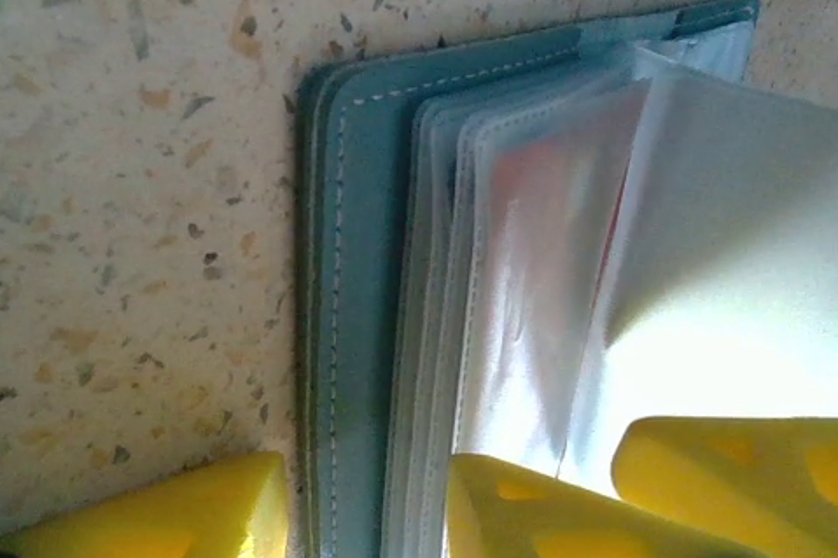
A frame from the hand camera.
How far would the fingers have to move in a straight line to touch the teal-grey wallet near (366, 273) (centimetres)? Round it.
roughly 3 centimeters
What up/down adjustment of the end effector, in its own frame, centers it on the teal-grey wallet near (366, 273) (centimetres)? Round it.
up by 3 centimeters
